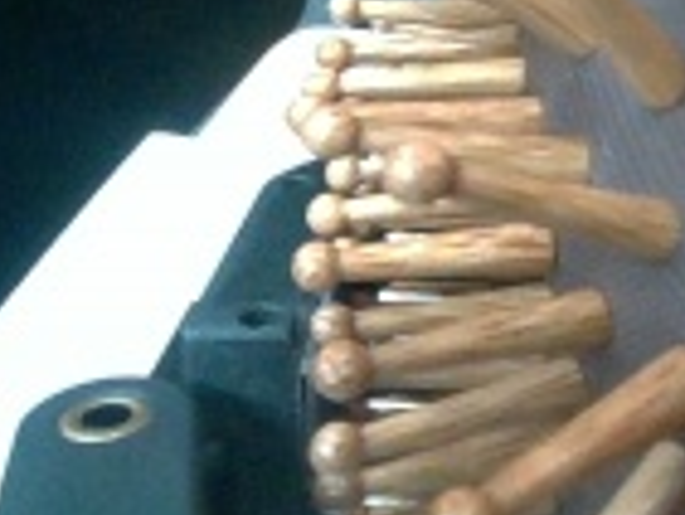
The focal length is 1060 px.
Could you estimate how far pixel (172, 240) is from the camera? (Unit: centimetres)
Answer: Roughly 45.1cm.
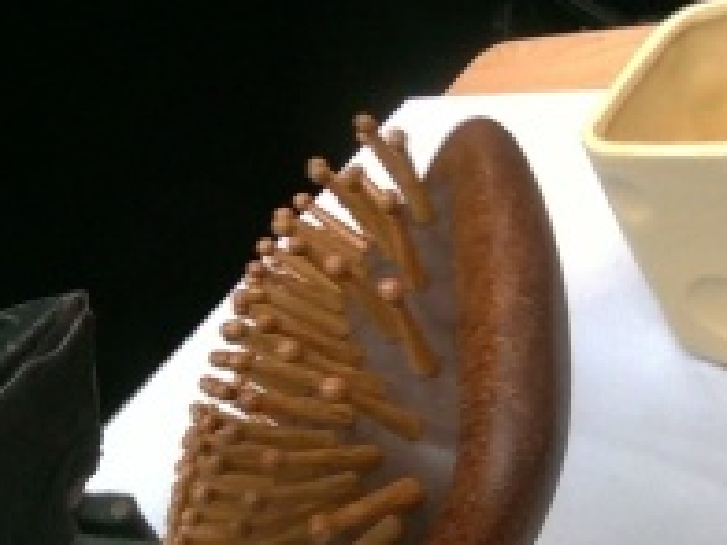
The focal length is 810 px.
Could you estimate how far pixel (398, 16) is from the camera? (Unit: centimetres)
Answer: Roughly 144.3cm.
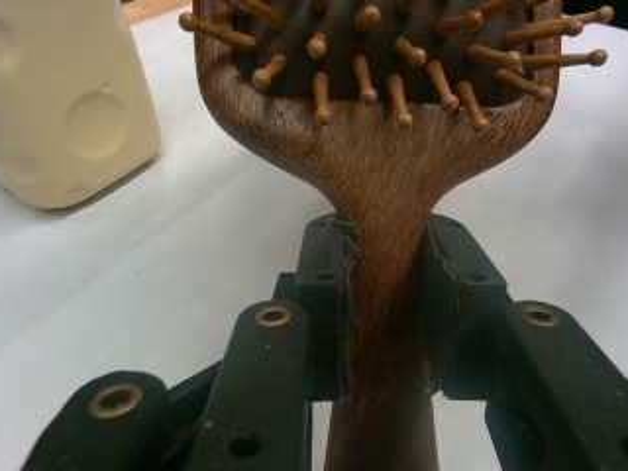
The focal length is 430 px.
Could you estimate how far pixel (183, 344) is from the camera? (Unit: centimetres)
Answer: Roughly 18.5cm.
